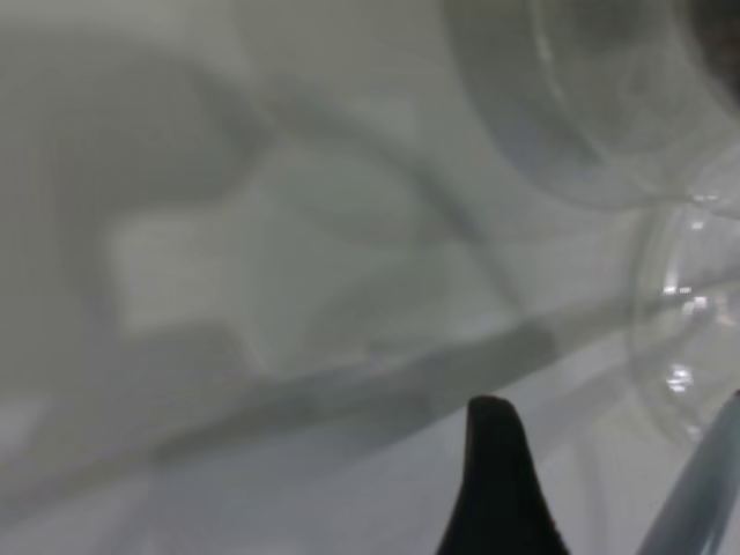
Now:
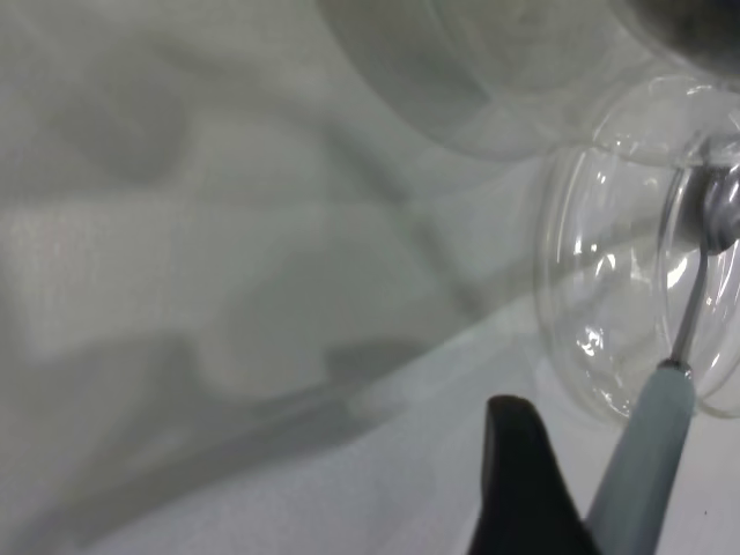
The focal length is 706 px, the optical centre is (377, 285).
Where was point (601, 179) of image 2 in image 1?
[696, 231]
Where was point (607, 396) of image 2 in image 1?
[691, 429]
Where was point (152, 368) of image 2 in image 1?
[310, 371]
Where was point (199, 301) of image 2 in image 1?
[348, 319]
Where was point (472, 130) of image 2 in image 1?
[576, 184]
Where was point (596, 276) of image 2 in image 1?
[685, 316]
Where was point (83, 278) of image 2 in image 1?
[267, 296]
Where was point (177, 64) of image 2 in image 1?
[345, 132]
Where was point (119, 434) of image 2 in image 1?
[283, 422]
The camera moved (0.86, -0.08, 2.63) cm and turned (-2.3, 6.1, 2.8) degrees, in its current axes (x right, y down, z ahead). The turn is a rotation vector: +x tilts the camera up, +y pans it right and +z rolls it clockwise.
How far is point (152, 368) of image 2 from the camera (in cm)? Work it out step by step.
Match in image 1: (310, 371)
Lens distortion: small
Corrected for the turn = (310, 371) rotated by (2.3, -6.1, -2.8) degrees = (237, 349)
Parallax in x = 237 - 152 = 85 px
Pixels from centre = 237 - 377 = -140 px
Depth = (focal length · move right - pixels from centre · move ahead) / parallax = (706 · 0.86 - (-140) · 2.63) / 85 = (607.16 - (-368.2)) / 85 = 975.36 / 85 = 11.5 cm
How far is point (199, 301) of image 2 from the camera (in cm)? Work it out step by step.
Match in image 1: (348, 319)
Lens distortion: small
Corrected for the turn = (348, 319) rotated by (2.3, -6.1, -2.8) degrees = (273, 294)
Parallax in x = 273 - 199 = 74 px
Pixels from centre = 273 - 377 = -104 px
Depth = (focal length · move right - pixels from centre · move ahead) / parallax = (706 · 0.86 - (-104) · 2.63) / 74 = (607.16 - (-273.52)) / 74 = 880.68 / 74 = 11.9 cm
